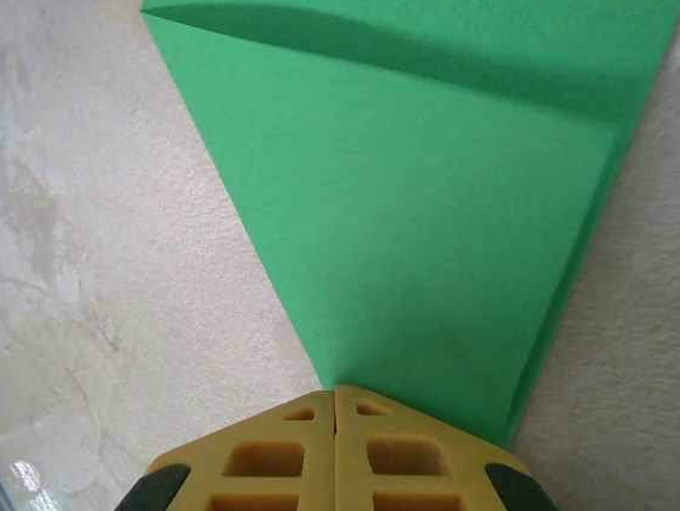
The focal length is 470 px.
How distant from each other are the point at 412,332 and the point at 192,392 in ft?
0.252

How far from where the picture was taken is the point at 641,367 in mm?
61

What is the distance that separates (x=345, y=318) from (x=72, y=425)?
0.541 feet

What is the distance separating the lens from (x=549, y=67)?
0.060 meters

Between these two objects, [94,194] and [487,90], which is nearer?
[487,90]

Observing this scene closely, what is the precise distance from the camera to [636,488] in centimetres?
6.4

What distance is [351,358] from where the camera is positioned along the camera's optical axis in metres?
0.091

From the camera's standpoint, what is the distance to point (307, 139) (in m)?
0.087

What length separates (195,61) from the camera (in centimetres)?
10.2

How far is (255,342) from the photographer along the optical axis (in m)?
0.109

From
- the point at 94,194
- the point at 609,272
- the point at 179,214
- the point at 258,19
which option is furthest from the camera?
the point at 94,194

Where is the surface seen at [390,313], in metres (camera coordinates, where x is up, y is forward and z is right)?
(-0.010, 0.083, 0.009)

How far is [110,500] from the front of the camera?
0.183m

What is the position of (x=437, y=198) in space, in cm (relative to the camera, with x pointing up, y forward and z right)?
(0.9, 7.3, 1.5)

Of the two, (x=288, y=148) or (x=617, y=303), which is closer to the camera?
(x=617, y=303)

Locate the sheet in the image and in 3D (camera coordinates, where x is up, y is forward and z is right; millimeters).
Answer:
(434, 197), at (9, 73, 15)

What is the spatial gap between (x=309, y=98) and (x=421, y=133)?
2.4 cm

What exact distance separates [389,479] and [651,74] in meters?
0.059
